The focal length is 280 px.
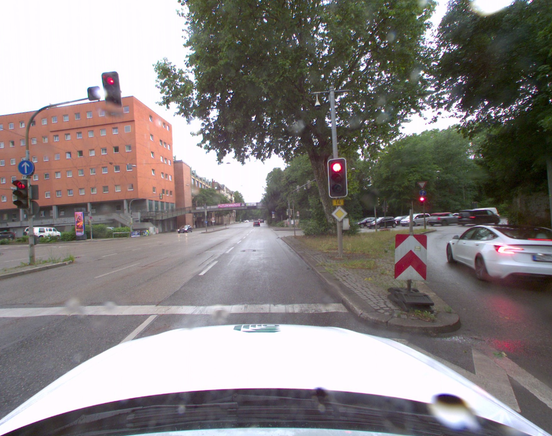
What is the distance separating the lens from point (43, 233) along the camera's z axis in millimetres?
41084

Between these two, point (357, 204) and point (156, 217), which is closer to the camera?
point (156, 217)

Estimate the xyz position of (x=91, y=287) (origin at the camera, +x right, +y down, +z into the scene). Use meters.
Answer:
(-4.57, 1.70, 6.53)

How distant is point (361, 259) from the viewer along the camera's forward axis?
30.0 ft

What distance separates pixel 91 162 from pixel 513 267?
66.1 m

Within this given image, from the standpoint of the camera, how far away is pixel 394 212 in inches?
2715

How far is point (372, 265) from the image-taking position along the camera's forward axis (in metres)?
8.45

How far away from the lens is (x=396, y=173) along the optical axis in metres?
62.0

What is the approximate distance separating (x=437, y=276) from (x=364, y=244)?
6335 mm

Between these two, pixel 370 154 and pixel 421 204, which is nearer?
pixel 370 154

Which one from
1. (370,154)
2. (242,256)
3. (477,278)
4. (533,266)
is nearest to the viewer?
(533,266)

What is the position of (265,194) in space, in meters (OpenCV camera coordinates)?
(-3.01, -6.00, 71.57)

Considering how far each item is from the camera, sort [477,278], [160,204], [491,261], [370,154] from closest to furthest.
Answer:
1. [491,261]
2. [477,278]
3. [370,154]
4. [160,204]

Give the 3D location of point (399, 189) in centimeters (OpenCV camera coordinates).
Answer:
(2323, -550, 5589)

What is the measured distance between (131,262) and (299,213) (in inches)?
1743

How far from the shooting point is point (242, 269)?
352 inches

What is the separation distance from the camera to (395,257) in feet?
15.8

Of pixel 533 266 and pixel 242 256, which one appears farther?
pixel 242 256

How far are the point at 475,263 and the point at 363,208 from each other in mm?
58856

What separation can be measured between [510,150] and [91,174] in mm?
64141

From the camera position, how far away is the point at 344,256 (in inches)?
412

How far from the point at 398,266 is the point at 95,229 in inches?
1922

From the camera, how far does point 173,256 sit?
12.6m
